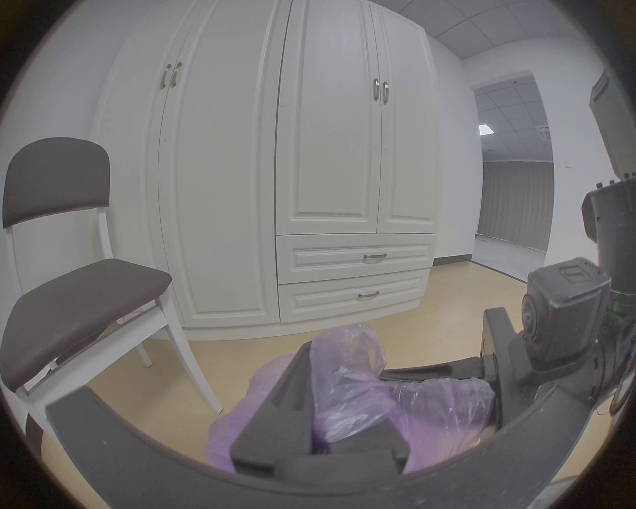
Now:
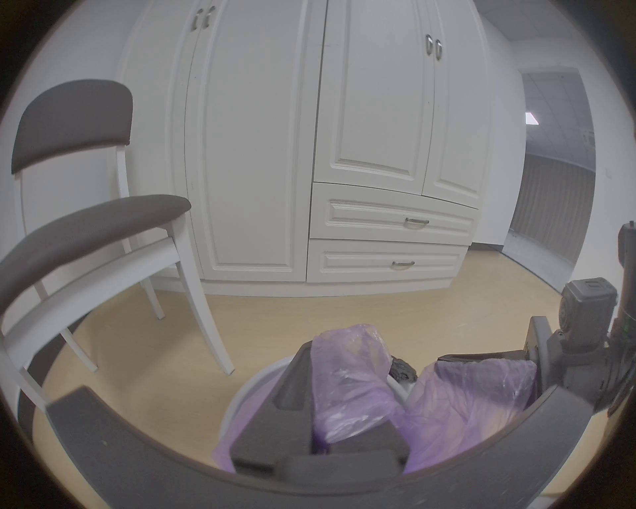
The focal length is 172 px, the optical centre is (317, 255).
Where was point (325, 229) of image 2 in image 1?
[291, 275]
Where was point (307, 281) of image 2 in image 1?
[281, 321]
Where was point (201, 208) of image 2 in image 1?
[178, 264]
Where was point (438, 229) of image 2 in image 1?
[396, 259]
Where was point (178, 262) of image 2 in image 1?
[166, 325]
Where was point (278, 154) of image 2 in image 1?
[243, 213]
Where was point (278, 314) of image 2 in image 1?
[257, 355]
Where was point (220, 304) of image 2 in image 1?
[203, 350]
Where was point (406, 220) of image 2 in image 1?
[365, 257]
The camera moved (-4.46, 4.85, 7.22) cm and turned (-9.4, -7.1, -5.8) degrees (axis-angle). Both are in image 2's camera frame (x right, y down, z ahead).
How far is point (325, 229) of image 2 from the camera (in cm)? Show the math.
Match in image 1: (291, 275)
Lens distortion: small
Without the rotation = (291, 275) rotated by (9.4, 7.1, 5.8) degrees = (312, 245)
Parallax in y = 245 − 229 = 16 px
Pixels from centre = 245 − 255 = -10 px
Depth = (focal length × move down − pixels from centre × move ahead) / parallax = (172 × 4.85 − (-10) × 7.22) / 16 = (834.2 − (-72.2)) / 16 = 906.4 / 16 = 56.6 cm
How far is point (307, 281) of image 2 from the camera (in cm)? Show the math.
Match in image 1: (281, 321)
Lens distortion: small
Without the rotation = (281, 321) rotated by (9.4, 7.1, 5.8) degrees = (299, 287)
Parallax in x = 299 − 307 = -8 px, too small to triangulate
Estimated depth ≈ 65.3 cm
